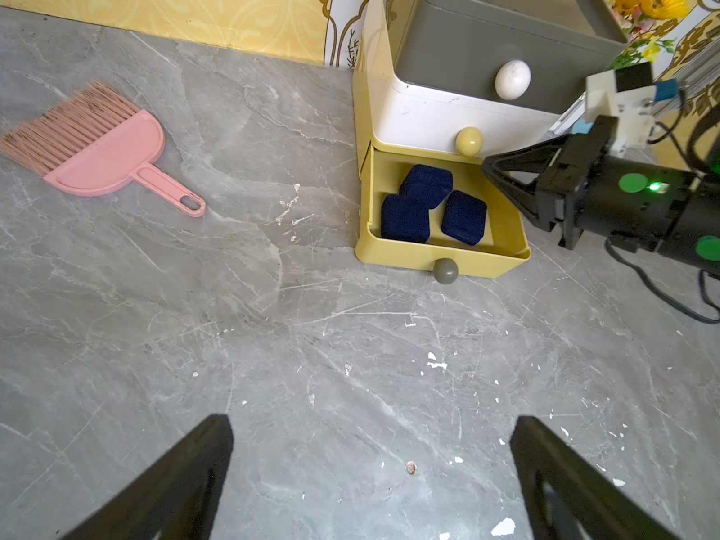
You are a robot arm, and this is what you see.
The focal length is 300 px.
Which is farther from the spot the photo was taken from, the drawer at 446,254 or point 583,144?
The drawer at 446,254.
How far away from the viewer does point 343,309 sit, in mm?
336mm.
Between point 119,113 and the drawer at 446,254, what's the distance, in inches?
16.2in.
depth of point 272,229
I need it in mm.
352mm.
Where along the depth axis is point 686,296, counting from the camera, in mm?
477mm.
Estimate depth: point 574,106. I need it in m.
0.304m.
